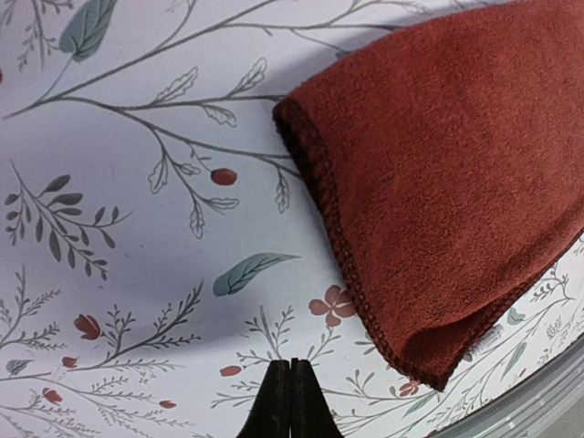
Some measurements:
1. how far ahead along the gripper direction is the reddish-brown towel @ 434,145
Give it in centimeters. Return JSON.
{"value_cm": 4}
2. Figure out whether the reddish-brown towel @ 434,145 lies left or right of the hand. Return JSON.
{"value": "right"}
